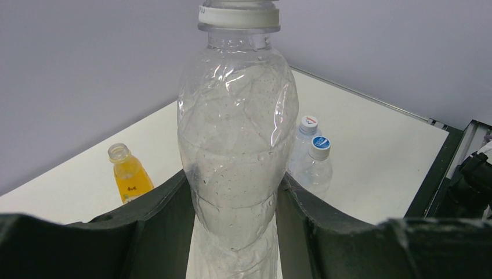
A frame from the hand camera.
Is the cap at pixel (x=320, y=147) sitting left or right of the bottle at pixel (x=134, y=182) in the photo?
right

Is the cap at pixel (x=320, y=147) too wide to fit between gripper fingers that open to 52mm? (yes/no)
no

